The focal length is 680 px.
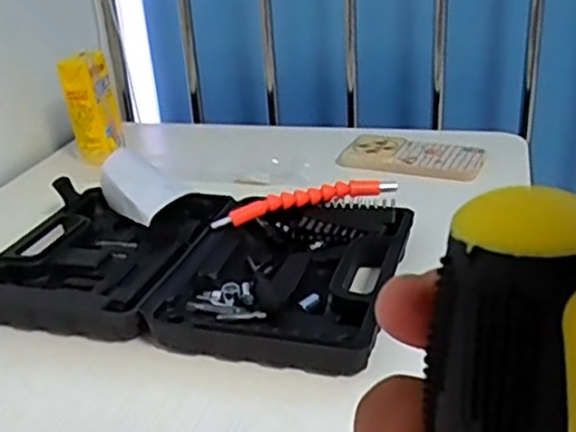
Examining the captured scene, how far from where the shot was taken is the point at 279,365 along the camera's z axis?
18.67 inches

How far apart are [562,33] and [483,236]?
1.119 m

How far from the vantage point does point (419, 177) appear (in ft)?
2.492

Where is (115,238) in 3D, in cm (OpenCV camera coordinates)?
(-16.4, 2.1, 64.9)

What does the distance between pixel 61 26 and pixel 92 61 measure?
23.3cm

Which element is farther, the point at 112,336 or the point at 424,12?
the point at 424,12

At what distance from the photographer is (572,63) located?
112.5 cm

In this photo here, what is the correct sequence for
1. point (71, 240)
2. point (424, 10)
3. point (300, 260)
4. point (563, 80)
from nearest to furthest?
1. point (300, 260)
2. point (71, 240)
3. point (424, 10)
4. point (563, 80)

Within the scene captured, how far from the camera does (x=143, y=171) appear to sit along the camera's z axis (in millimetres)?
711

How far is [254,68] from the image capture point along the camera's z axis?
1.085 metres

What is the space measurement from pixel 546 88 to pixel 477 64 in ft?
0.764

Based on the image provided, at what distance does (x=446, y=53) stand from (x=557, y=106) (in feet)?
0.945

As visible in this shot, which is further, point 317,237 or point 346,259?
point 317,237

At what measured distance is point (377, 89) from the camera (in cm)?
102.2

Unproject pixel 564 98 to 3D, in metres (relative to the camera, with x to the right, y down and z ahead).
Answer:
(0.475, -0.202, 1.168)

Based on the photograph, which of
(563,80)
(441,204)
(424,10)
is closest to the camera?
(441,204)

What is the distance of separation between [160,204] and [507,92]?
24.71 inches

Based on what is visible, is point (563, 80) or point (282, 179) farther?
point (563, 80)

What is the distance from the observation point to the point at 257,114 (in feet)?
3.534

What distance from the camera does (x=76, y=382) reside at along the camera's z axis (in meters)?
0.479

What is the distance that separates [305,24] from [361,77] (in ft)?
0.373

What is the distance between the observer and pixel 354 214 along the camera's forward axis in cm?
61.6

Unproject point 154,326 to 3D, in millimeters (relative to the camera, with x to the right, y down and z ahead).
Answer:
(-96, 79, 489)
